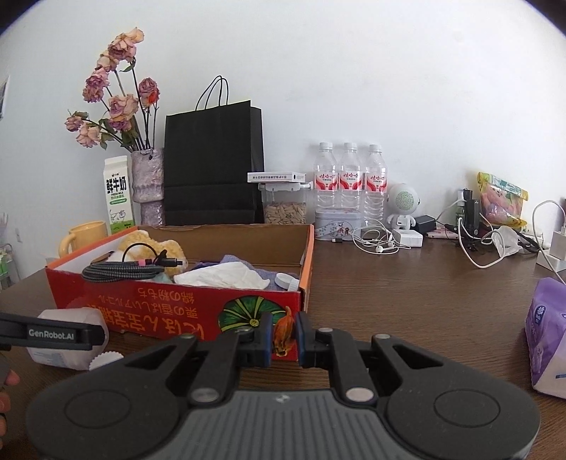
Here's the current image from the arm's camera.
Prompt: Quick one: depth of the spot at pixel column 479, row 255?
A. 233mm B. 465mm C. 117mm
Response: B.

Prompt: From where this photo was taken, how far away is the spot at pixel column 322, row 373?
A. 398mm B. 204mm
Response: B.

Prompt: What is the depth value of the spot at pixel column 358, row 236?
A. 332mm B. 192mm C. 993mm D. 574mm
Response: D.

Prompt: Between the spot at pixel column 365, row 376 and the spot at pixel column 465, row 201, how much farther out is the latter?
A. 1517mm B. 1060mm C. 741mm D. 518mm
Response: D.

Prompt: Please verify whether the lens is less than 100mm from the spot at pixel column 103, row 303.
A. No B. Yes
Response: A.

Prompt: how far apart the spot at pixel column 430, row 313 and the spot at pixel column 322, row 373
A. 62mm B. 166mm C. 101mm
Response: B.

Prompt: How far away from the viewer does the spot at pixel column 430, row 313 sit?
A. 278mm B. 193mm C. 402mm
Response: A.

Prompt: The spot at pixel column 103, row 303 is how far from the spot at pixel column 365, row 376?
A. 454mm B. 267mm
Response: B.

